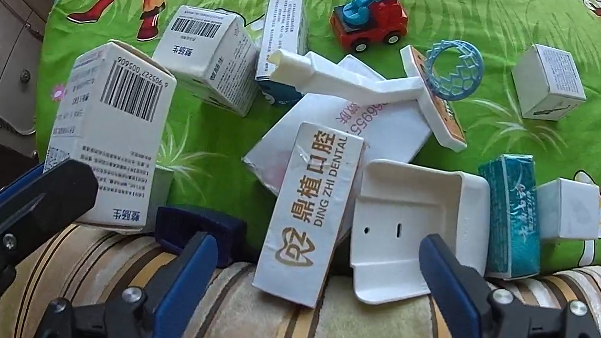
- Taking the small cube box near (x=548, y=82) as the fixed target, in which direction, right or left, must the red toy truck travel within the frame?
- Right.
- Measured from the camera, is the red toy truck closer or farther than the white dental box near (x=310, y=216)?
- Farther.
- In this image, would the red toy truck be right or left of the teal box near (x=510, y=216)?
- Left.
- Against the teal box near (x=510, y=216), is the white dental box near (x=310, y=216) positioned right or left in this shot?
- Left.
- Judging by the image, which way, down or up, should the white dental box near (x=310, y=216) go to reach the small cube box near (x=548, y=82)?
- Up.
